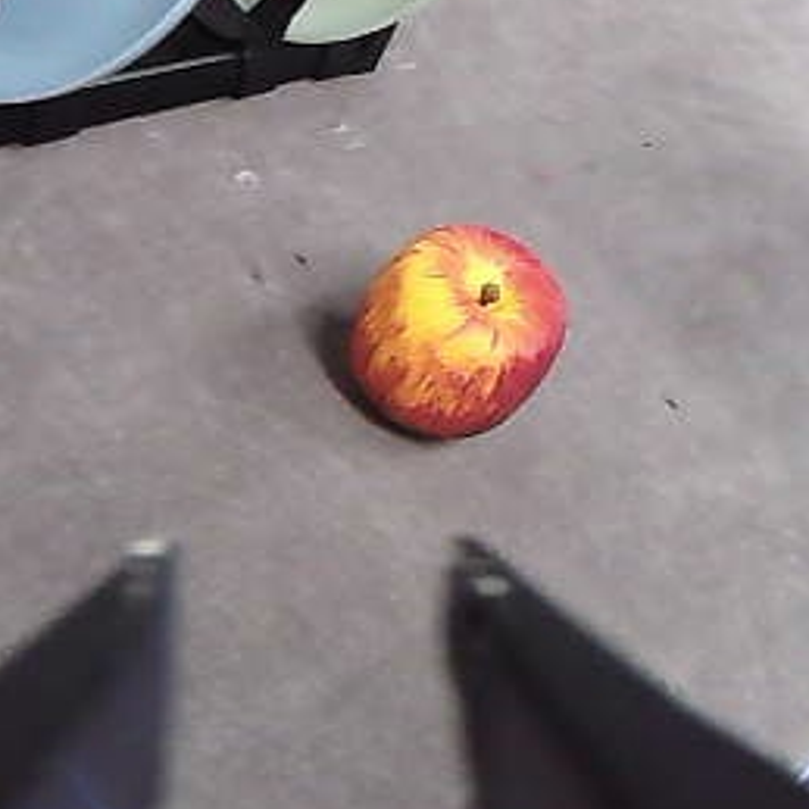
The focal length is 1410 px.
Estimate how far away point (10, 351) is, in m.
0.47
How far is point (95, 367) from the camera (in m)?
0.48
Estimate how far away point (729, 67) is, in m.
0.82
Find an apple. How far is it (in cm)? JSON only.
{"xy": [460, 329], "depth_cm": 47.1}
